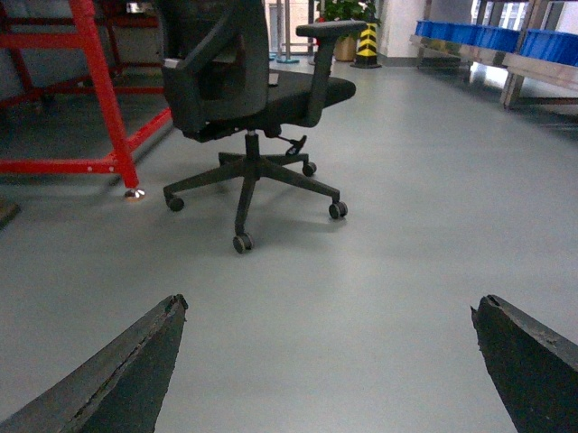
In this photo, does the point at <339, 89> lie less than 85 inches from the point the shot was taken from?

yes

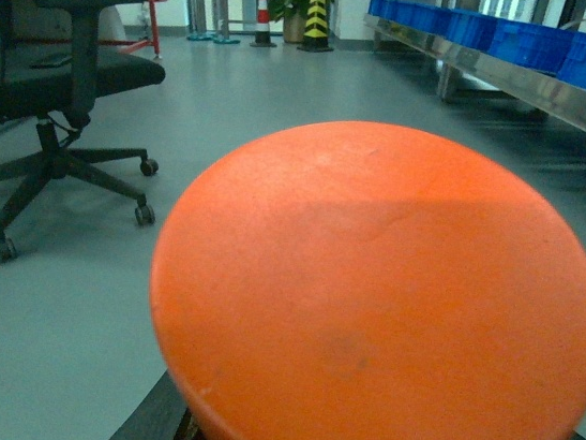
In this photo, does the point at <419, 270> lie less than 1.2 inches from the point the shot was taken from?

no

